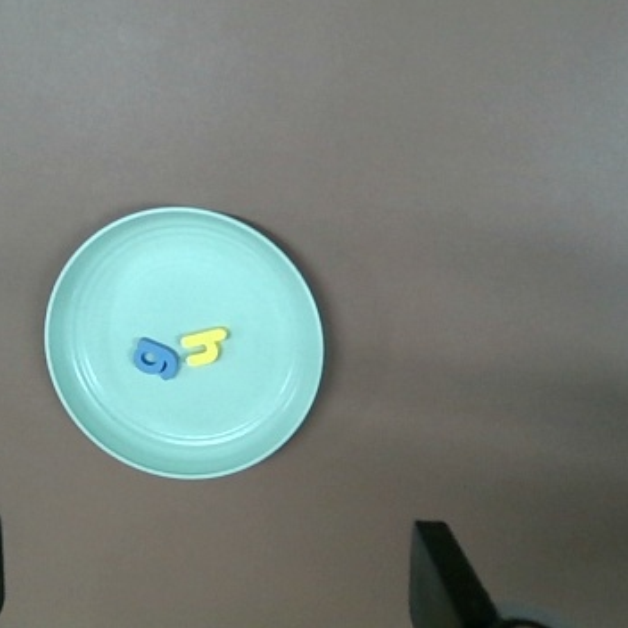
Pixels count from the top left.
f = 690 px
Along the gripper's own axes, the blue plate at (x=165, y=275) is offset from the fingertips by 53 mm left, 45 mm up and 340 mm forward.
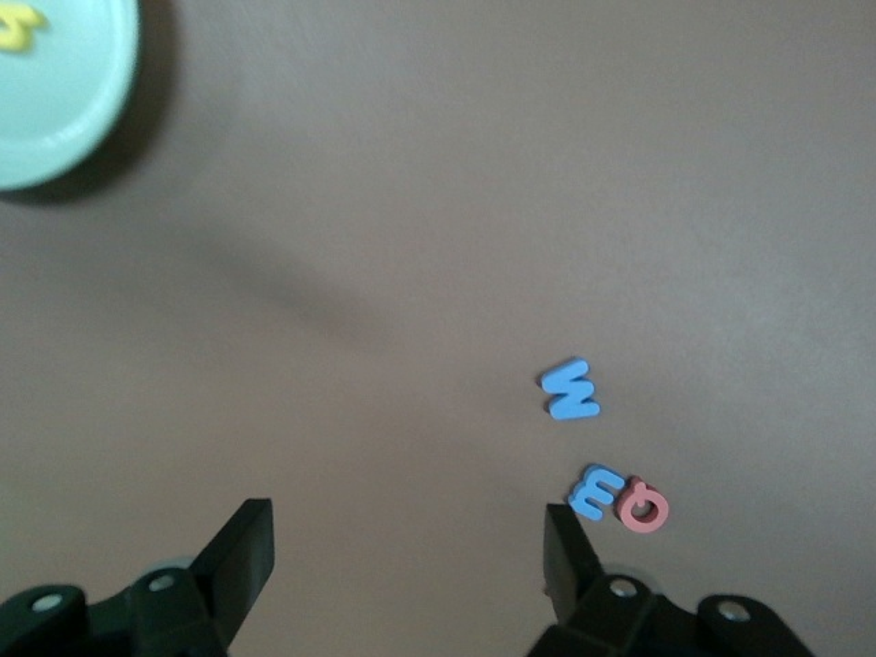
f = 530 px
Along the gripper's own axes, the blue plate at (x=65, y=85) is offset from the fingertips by 212 mm left, 195 mm up and 163 mm forward.
